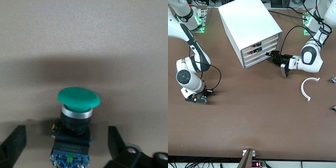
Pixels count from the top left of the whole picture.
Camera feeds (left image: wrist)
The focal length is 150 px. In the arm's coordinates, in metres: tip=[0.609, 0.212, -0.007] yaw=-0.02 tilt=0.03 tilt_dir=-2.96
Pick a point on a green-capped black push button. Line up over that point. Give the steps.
Green-capped black push button: at (76, 116)
Spot straight below the gripper: (68, 130)
Gap right in the image ≈ 0.010 m
Gap up in the image ≈ 0.030 m
Image right, in the arm's axes = (cos(yaw), sin(yaw)) = (cos(-0.02), sin(-0.02)) = (1.000, -0.020)
Image up, in the arm's axes = (-sin(yaw), cos(yaw)) = (0.020, 1.000)
Move = gap right × image right + gap up × image up = 0.010 × (1.000, -0.020) + 0.030 × (0.020, 1.000) = (0.011, 0.030) m
Goal = tip + move = (0.609, 0.212) + (0.011, 0.030) = (0.620, 0.242) m
Distance to move = √(0.011² + 0.030²) = 0.032 m
Lined up before moving (within 0.02 m)? 0.032 ≥ 0.02, so no
